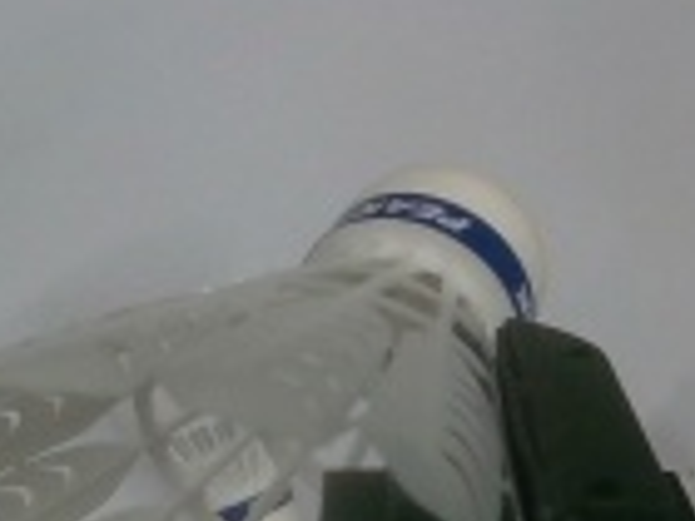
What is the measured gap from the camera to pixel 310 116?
0.381 metres

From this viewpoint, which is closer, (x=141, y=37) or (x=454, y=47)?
(x=141, y=37)

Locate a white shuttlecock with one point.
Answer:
[325, 359]

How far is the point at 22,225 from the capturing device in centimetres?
33.7

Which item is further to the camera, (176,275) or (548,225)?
(548,225)

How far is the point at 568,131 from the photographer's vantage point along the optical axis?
0.408 metres

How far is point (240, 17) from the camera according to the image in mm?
391

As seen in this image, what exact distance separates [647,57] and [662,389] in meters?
0.142

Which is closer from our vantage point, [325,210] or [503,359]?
[503,359]

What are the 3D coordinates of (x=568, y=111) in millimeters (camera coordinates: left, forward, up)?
(-84, 412, 56)

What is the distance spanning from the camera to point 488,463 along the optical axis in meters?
0.094

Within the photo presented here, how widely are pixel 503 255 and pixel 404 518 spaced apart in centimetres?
7.7

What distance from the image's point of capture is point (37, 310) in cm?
32.7

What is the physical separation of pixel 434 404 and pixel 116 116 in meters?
0.278

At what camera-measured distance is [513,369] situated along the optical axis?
110 millimetres

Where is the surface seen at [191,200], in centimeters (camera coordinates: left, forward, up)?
(5.1, 35.5, 1.9)

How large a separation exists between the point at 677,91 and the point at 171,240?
0.214 meters

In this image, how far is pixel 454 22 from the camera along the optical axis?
41.6 cm
